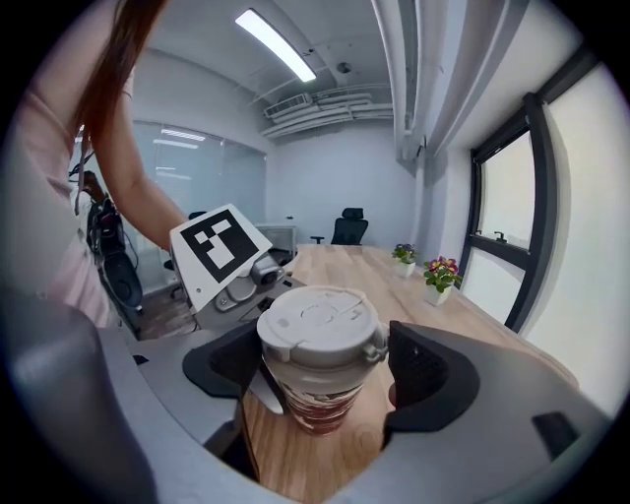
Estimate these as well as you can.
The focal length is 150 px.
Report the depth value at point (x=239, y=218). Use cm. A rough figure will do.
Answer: 13 centimeters.
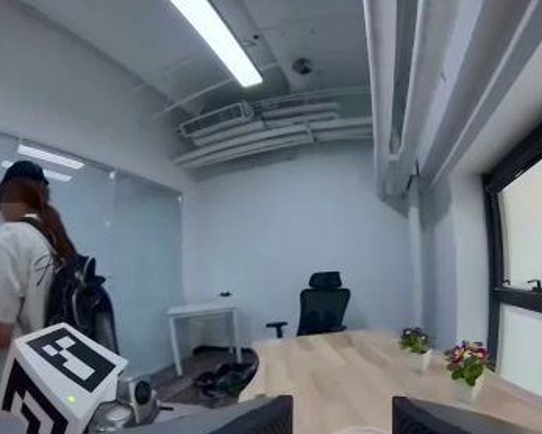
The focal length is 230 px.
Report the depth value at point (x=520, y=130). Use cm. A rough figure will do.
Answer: 80 centimeters.
